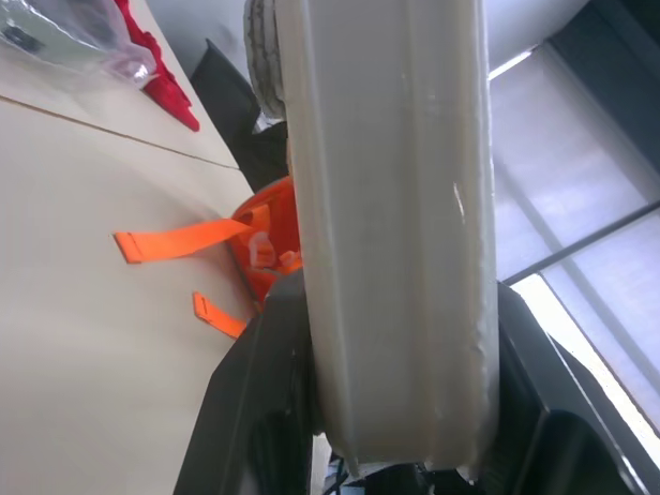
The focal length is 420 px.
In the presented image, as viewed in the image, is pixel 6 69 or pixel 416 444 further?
pixel 6 69

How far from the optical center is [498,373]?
0.197 feet

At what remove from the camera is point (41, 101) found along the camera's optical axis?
0.261 meters

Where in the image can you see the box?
(390,207)

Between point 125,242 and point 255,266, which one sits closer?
point 125,242

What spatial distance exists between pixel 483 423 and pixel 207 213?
36.8cm

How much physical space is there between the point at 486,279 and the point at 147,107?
402 millimetres

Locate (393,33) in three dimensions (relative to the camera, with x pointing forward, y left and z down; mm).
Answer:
(57, -9, -29)

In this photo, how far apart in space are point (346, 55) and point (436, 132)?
0.016 meters

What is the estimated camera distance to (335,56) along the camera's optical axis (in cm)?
5.8

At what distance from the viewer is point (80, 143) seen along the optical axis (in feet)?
0.915

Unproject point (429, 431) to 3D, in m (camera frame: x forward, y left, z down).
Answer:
(0.061, -0.014, 0.027)

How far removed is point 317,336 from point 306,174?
0.024 m

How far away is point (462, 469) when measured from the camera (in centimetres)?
6.2

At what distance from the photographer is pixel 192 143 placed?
1.479 ft

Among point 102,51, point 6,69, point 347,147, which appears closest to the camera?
point 347,147

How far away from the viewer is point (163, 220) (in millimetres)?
322

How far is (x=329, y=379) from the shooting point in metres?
0.062
